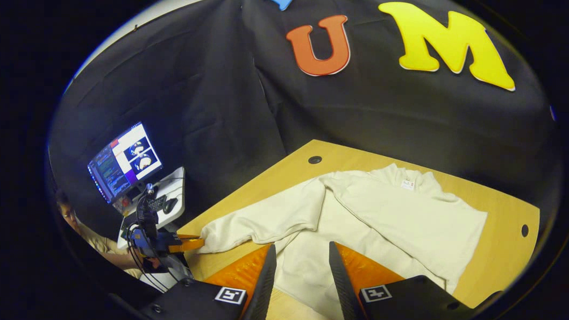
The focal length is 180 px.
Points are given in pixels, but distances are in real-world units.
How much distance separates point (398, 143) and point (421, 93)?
0.224m

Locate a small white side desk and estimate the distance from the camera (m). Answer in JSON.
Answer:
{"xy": [177, 186], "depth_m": 0.826}

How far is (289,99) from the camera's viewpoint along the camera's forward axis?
0.828 m

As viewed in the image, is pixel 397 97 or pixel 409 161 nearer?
pixel 397 97

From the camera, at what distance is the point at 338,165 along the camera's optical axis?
24.08 inches

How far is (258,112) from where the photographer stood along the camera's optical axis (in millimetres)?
972

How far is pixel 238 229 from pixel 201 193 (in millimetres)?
775

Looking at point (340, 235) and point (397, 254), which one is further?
point (340, 235)

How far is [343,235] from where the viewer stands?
1.089ft

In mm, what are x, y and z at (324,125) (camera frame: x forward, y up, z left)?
(748, 178, -174)

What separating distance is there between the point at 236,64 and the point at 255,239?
0.958m

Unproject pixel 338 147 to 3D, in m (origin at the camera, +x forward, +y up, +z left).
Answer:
(0.725, 0.063, -0.232)

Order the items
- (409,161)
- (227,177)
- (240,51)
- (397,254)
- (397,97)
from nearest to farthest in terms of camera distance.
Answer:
1. (397,254)
2. (397,97)
3. (409,161)
4. (240,51)
5. (227,177)

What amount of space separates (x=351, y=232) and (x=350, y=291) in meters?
0.310

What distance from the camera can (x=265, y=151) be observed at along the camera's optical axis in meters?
1.089

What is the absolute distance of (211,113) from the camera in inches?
35.49

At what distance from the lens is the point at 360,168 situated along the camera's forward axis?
55.6 centimetres

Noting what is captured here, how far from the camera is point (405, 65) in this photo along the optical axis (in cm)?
33.5
